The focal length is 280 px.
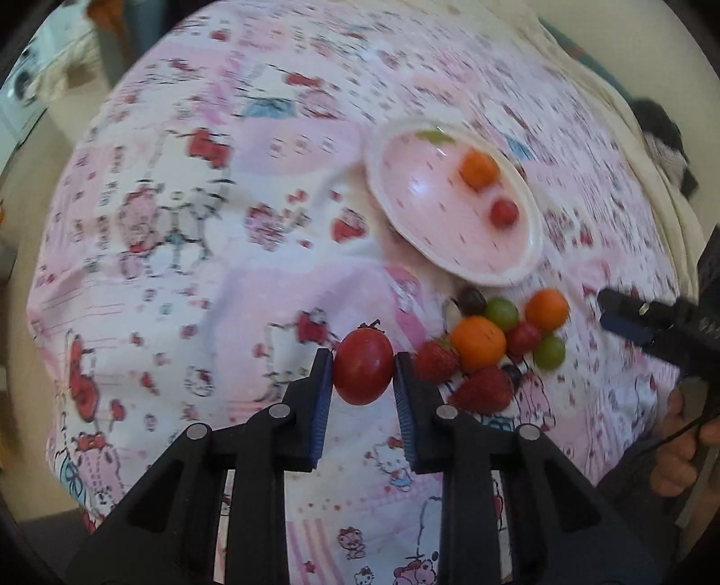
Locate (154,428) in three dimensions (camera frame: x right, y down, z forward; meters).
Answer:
(-0.126, 0.085, 0.117)

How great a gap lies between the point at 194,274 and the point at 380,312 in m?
0.131

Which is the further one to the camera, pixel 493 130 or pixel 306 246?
pixel 493 130

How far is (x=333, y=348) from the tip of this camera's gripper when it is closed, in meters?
0.047

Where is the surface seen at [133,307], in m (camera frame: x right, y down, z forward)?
(-0.143, 0.011, 0.129)

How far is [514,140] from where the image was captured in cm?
30.6

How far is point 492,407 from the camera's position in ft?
0.524

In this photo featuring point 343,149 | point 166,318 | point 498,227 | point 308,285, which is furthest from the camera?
point 498,227

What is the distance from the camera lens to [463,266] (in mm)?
226

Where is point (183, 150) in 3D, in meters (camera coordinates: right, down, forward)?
(-0.147, -0.115, 0.173)

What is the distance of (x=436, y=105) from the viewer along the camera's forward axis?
0.290m

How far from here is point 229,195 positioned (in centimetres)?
18.8

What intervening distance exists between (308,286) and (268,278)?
2.7cm

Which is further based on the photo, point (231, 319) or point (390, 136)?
point (390, 136)

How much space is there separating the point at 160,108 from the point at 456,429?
0.323 m

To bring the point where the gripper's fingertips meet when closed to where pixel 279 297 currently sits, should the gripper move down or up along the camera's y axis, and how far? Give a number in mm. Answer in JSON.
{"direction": "up", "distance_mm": 30}

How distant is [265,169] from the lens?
0.201 meters

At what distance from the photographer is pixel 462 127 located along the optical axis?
0.884ft

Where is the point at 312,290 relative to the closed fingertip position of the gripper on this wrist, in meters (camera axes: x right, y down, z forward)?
(-0.032, -0.034, 0.046)

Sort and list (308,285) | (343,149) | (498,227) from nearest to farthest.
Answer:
(308,285)
(343,149)
(498,227)

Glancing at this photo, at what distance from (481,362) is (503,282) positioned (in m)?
0.072

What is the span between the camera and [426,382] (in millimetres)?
95

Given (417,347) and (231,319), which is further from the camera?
(417,347)

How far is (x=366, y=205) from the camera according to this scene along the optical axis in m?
0.220

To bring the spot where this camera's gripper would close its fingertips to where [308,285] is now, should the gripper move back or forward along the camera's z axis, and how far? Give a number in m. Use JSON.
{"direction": "forward", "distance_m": 0.047}

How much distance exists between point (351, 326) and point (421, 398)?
100 mm

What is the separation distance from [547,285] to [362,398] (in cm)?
24.1
